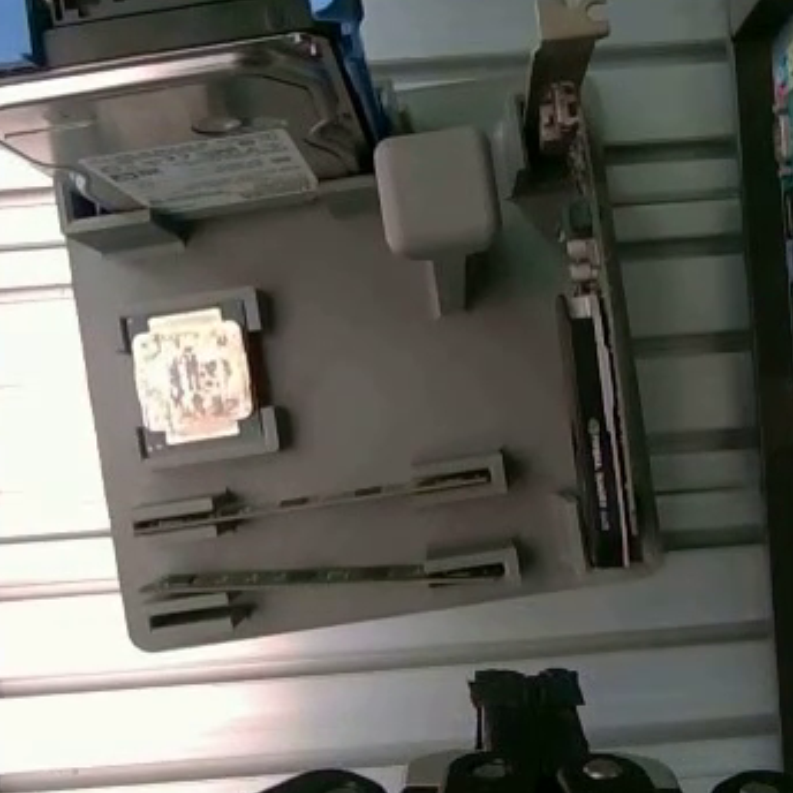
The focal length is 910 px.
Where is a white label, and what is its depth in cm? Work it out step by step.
Location: (245, 167)
Edge pixels: (118, 188), (302, 158)
Size in pixels = sqrt((302 - 118)^2 + (188 - 158)^2) = 186 px
Real size: about 6.2 cm
Depth = focal length * real size / size in pixels = 910 * 6.2 / 186 = 30.3 cm
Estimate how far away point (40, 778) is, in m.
0.38
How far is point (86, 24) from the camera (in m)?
0.21
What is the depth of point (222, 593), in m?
0.34
